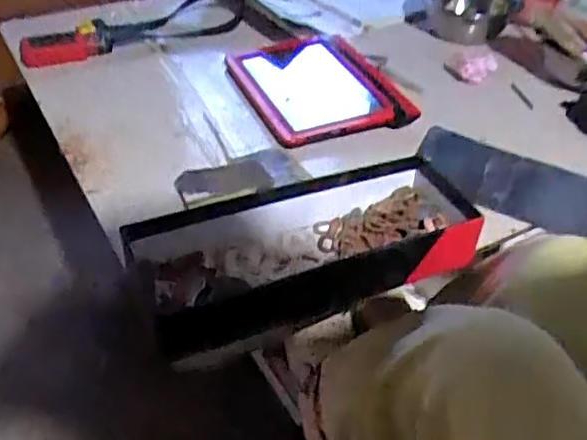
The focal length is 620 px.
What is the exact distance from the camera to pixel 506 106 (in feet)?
3.147

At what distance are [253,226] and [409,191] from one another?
0.189 metres

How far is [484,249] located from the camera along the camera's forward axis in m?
0.701

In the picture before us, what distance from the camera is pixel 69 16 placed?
100.6 centimetres

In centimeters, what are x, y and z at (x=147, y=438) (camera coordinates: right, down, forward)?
(-22.0, 32.9, 93.1)

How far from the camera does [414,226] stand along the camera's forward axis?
66.3 cm

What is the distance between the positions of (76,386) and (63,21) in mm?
585

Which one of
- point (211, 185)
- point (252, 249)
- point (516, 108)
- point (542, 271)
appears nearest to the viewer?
point (542, 271)

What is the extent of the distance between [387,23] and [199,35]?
328 millimetres

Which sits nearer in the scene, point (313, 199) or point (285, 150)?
point (313, 199)

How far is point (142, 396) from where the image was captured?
97.8 cm

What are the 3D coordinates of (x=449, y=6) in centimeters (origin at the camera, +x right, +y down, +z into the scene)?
(27.8, -38.0, 110.1)

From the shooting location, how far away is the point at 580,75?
912mm

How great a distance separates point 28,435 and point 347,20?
88.0 centimetres

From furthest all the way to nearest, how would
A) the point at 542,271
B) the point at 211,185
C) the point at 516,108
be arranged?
the point at 516,108 > the point at 211,185 > the point at 542,271

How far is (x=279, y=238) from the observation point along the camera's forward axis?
25.23 inches

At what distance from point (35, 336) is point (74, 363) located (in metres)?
0.076

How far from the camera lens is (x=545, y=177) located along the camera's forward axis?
0.771 metres

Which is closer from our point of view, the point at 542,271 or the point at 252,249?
the point at 542,271

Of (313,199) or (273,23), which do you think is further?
(273,23)

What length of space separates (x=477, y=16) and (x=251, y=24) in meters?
0.367

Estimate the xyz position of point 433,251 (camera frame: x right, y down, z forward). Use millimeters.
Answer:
(140, 32, 618)

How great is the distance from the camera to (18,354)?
97.9 centimetres
